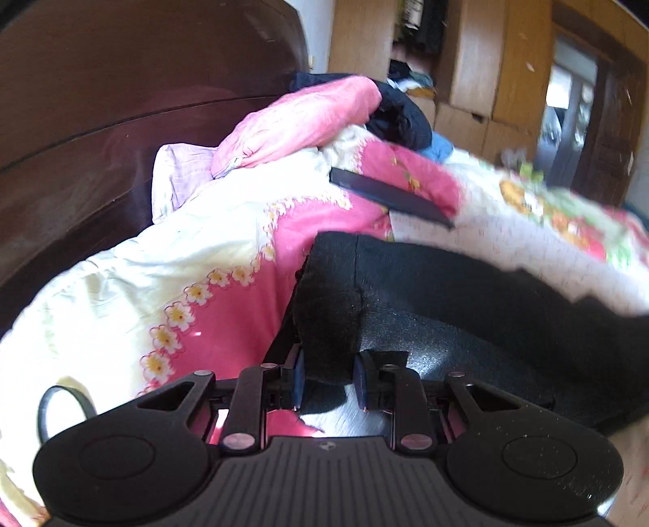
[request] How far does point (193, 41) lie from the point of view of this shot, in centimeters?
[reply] 42.2
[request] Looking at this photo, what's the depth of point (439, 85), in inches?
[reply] 72.5
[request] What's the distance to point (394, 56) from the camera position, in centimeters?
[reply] 203.5
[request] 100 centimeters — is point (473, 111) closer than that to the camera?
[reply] Nope
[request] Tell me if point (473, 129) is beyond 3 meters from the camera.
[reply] Nope
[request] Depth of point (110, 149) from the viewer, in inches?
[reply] 12.8
